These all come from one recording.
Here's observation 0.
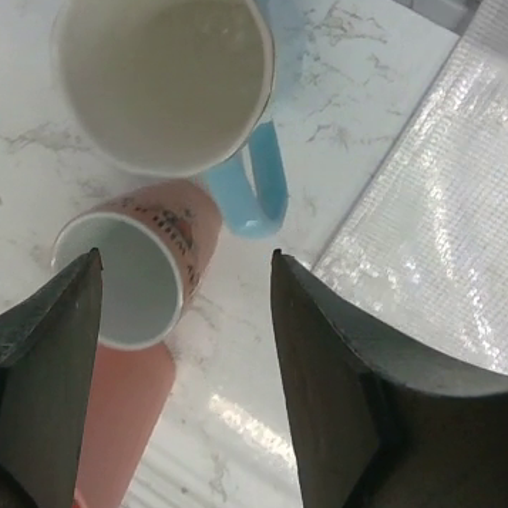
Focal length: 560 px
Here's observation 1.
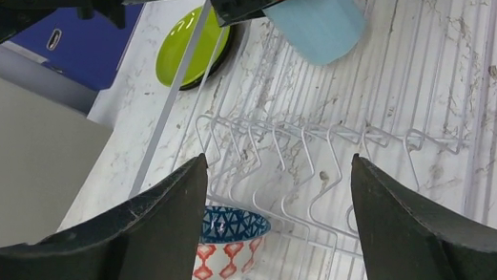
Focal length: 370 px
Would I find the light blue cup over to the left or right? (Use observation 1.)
Right.
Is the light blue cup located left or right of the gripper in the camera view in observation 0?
Left.
